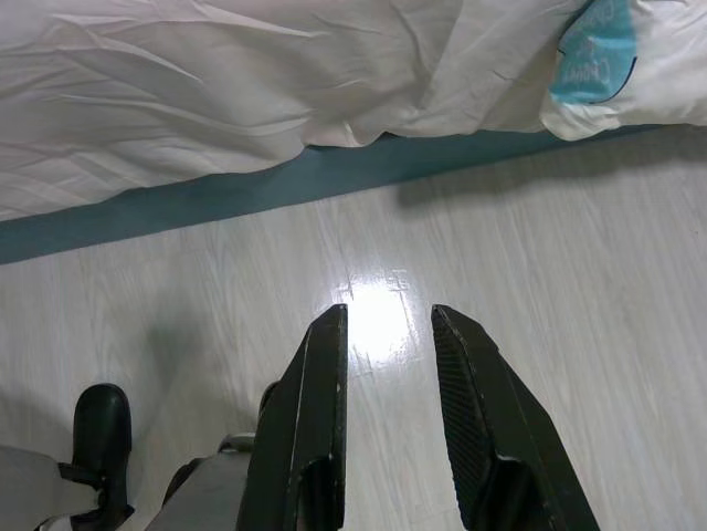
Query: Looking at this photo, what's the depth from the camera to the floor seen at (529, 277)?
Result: about 70.0 centimeters
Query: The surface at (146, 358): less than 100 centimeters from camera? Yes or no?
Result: yes
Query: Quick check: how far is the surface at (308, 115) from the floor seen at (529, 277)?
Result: about 46.6 centimeters
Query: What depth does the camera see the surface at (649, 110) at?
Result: about 34.4 centimeters
